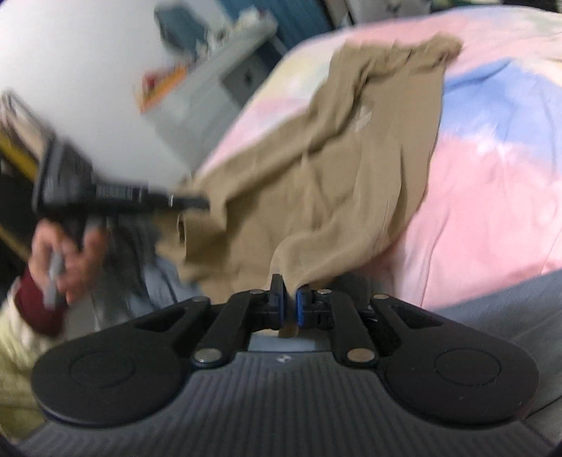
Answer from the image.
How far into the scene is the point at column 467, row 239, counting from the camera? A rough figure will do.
217 millimetres
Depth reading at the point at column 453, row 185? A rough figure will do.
260 millimetres
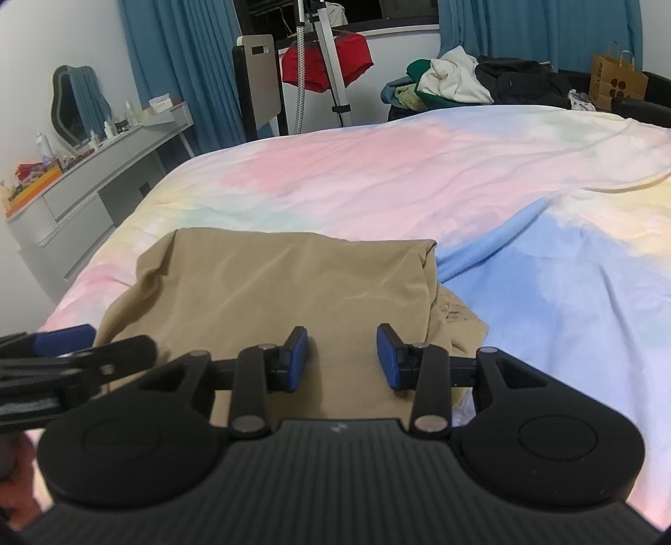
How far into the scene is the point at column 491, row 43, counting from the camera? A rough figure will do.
1141 millimetres
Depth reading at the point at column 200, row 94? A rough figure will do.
1542 millimetres
